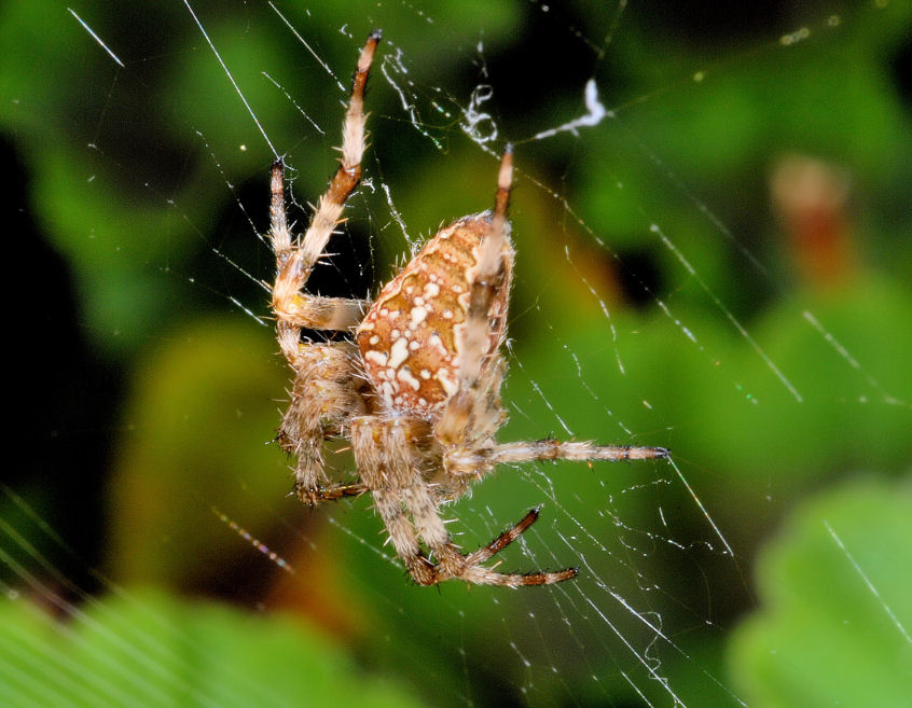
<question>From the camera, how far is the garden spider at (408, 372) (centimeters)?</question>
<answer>4.8 cm.</answer>
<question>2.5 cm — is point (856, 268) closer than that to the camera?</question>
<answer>No.</answer>
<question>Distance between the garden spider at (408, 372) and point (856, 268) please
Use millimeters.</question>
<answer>27 mm.</answer>
